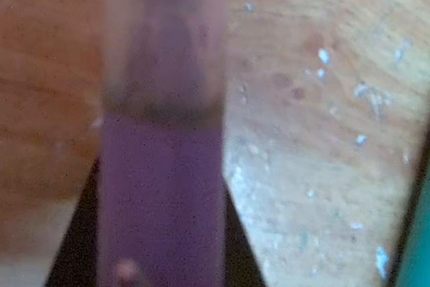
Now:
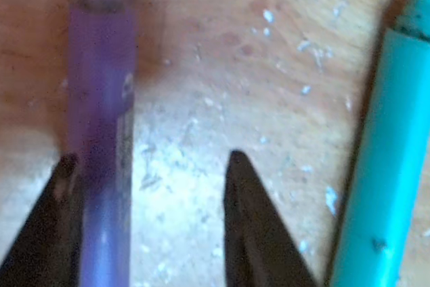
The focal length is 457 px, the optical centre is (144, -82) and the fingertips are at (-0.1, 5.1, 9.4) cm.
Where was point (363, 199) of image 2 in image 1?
[421, 267]
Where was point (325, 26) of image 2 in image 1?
[385, 70]
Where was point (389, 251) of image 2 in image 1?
out of view
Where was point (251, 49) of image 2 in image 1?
[303, 92]
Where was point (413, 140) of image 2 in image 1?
out of view
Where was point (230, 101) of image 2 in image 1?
[277, 149]
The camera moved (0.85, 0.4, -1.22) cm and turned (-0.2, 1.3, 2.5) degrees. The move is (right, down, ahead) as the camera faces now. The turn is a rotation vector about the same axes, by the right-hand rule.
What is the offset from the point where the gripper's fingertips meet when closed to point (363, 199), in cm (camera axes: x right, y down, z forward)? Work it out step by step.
Same point in image 1: (421, 267)
Lens distortion: small
With the camera's turn undone = (421, 267) rotated by (0.2, -1.3, -2.5) degrees = (421, 248)
Disparity in x = 421 - 363 = 58 px
Pixels from centre = 421 - 144 = 277 px
Depth = (focal length * move right - pixels from centre * move ahead) / disparity = (457 * 0.85 - 277 * (-1.22)) / 58 = (388.45 - (-337.94)) / 58 = 726.39 / 58 = 12.5 cm
Right of the camera ≈ 6.0 cm
Down from the camera ≈ 7.2 cm
From the fingertips = (right, down, depth) - fingertips = (6.0, 7.2, 12.5) - (-0.1, 5.1, 9.4) = (6.1, 2.1, 3.1) cm
Between the fingers? no
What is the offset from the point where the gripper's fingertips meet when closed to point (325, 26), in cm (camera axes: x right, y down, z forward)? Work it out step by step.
Same point in image 1: (385, 70)
Lens distortion: small
With the camera's turn undone = (385, 70) rotated by (0.2, -1.3, -2.5) degrees = (378, 56)
Disparity in x = 378 - 325 = 53 px
Pixels from centre = 378 - 144 = 234 px
Depth = (focal length * move right - pixels from centre * move ahead) / disparity = (457 * 0.85 - 234 * (-1.22)) / 53 = (388.45 - (-285.48)) / 53 = 673.93 / 53 = 12.7 cm
Right of the camera ≈ 5.0 cm
Down from the camera ≈ 2.8 cm
From the fingertips = (right, down, depth) - fingertips = (5.0, 2.8, 12.7) - (-0.1, 5.1, 9.4) = (5.1, -2.3, 3.3) cm
Between the fingers? no
